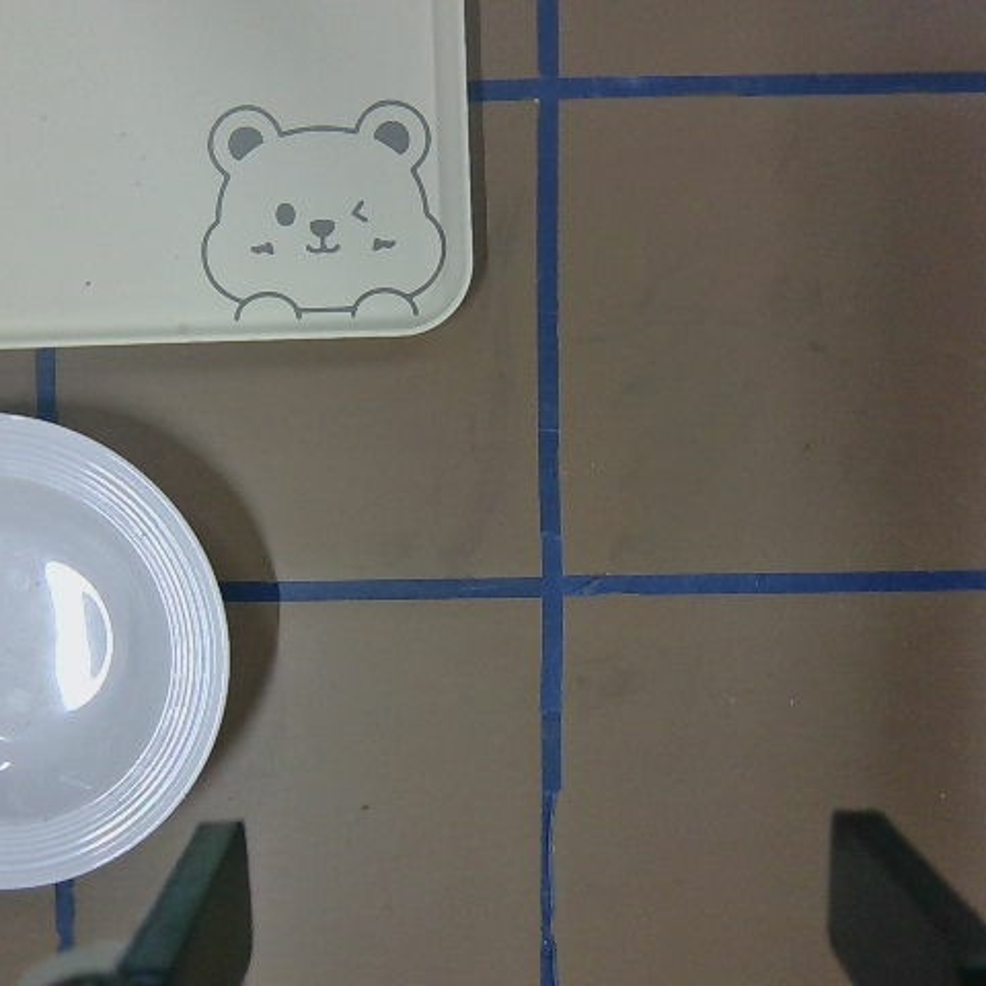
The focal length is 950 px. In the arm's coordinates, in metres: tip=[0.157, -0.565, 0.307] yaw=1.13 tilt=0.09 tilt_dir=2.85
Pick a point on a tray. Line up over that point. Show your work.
Tray: pixel (40, 173)
Going straight down, the gripper lands at: (499, 609)
Gap right in the image ≈ -0.217 m
Gap up in the image ≈ 0.215 m
Image right, in the arm's axes = (cos(yaw), sin(yaw)) = (cos(1.13), sin(1.13)) = (0.427, 0.904)
Image up, in the arm's axes = (-sin(yaw), cos(yaw)) = (-0.904, 0.427)
Move = gap right × image right + gap up × image up = -0.217 × (0.427, 0.904) + 0.215 × (-0.904, 0.427) = (-0.287, -0.104) m
Goal = tip + move = (0.157, -0.565) + (-0.287, -0.104) = (-0.130, -0.669) m
Length of the move = √((-0.287)² + (-0.104)²) = 0.305 m
Lined up to begin with (within 0.02 m)? 0.305 ≥ 0.02, so no
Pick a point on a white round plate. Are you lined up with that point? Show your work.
White round plate: pixel (17, 641)
Going straight down, the gripper lands at: (499, 609)
Gap right in the image ≈ -0.238 m
Gap up in the image ≈ -0.012 m
Image right, in the arm's axes = (cos(yaw), sin(yaw)) = (cos(1.13), sin(1.13)) = (0.427, 0.904)
Image up, in the arm's axes = (-sin(yaw), cos(yaw)) = (-0.904, 0.427)
Move = gap right × image right + gap up × image up = -0.238 × (0.427, 0.904) + (-0.012) × (-0.904, 0.427) = (-0.091, -0.220) m
Goal = tip + move = (0.157, -0.565) + (-0.091, -0.220) = (0.066, -0.785) m
Length of the move = √((-0.091)² + (-0.220)²) = 0.238 m
Lined up (within 0.02 m)? 0.238 ≥ 0.02, so no
